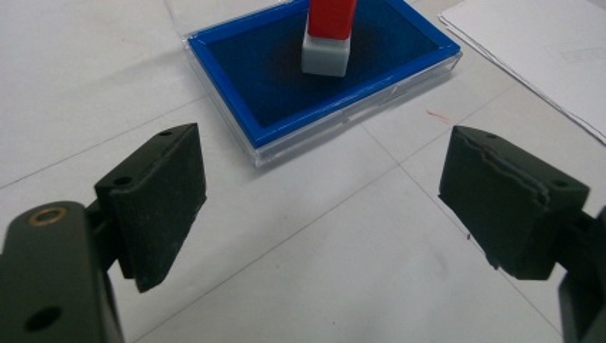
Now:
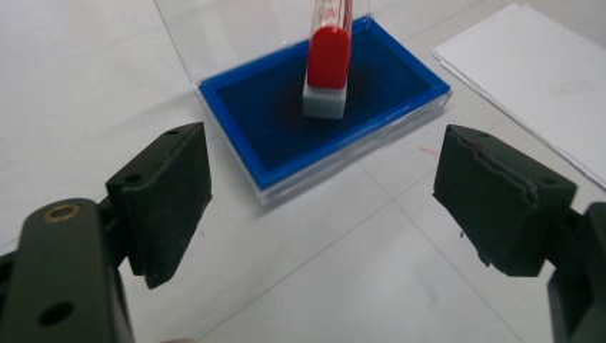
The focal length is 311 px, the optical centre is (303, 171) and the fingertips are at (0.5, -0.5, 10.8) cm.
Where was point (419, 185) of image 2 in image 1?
[427, 148]
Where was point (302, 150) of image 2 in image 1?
[301, 108]
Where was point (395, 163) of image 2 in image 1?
[400, 127]
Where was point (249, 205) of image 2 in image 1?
[242, 166]
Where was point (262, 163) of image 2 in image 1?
[256, 120]
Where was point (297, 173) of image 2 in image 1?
[296, 133]
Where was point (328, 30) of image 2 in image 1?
out of view
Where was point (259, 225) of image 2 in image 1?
[253, 187]
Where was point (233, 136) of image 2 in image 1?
[226, 92]
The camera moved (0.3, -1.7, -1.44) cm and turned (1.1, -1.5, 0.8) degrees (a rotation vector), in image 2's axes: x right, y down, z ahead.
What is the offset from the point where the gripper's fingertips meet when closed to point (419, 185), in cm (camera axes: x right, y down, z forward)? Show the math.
In image 1: (427, 148)
Lens distortion: small
With the camera's turn undone = (427, 148) rotated by (-1.1, 1.5, -0.8) degrees = (436, 152)
Disparity in y = 152 - 185 = -33 px
Pixels from centre = 152 - 171 = -19 px
Depth = (focal length * move down - pixels from centre * move ahead) / disparity = (311 * (-1.7) - (-19) * (-1.44)) / (-33) = (-528.7 - 27.36) / (-33) = -556.06 / (-33) = 16.9 cm
Right of the camera = (x - centre x) * depth / focal length = (419 - 303) * 16.9 / 311 = 6.3 cm
Down from the camera = (y - centre y) * depth / focal length = (185 - 171) * 16.9 / 311 = 0.8 cm
Offset = (right, down, depth) - fingertips = (6.3, 0.8, 16.9) - (0.5, -0.5, 10.8) = (5.8, 1.3, 6.1) cm
Between the fingers? no
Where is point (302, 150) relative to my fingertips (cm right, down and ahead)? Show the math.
In image 1: (301, 108)
Lens distortion: small
With the camera's turn undone = (301, 108) rotated by (-1.1, 1.5, -0.8) degrees = (308, 114)
Disparity in y = 114 - 150 = -36 px
Pixels from centre = 114 - 171 = -57 px
Depth = (focal length * move down - pixels from centre * move ahead) / disparity = (311 * (-1.7) - (-57) * (-1.44)) / (-36) = (-528.7 - 82.08) / (-36) = -610.78 / (-36) = 17.0 cm
Right of the camera = (x - centre x) * depth / focal length = (302 - 303) * 17.0 / 311 = -0.1 cm
Down from the camera = (y - centre y) * depth / focal length = (150 - 171) * 17.0 / 311 = -1.1 cm
Offset = (right, down, depth) - fingertips = (-0.1, -1.1, 17.0) - (0.5, -0.5, 10.8) = (-0.6, -0.6, 6.2) cm
Between the fingers? no
